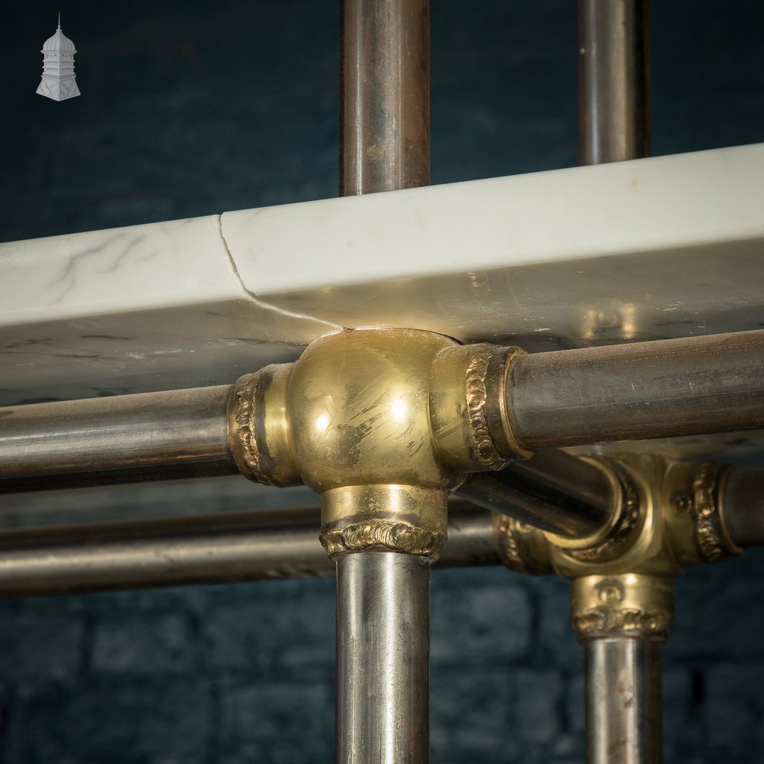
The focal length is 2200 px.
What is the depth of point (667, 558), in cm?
105.6
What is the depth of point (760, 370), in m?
0.78
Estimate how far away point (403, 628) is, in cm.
81.7
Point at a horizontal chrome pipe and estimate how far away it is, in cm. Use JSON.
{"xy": [548, 493], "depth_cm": 94.3}
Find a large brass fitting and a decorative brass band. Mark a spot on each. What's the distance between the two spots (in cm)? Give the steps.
Large brass fitting: pixel (377, 430), depth ≈ 83.0 cm
Decorative brass band: pixel (384, 520), depth ≈ 83.0 cm
Difference in the image plane ≈ 3.4 cm
Depth difference = 83.0 - 83.0 = 0.0 cm
Straight-line distance = √(difference in the image plane² + depth difference²) = √(3.4² + 0.0²) = 3.4 cm
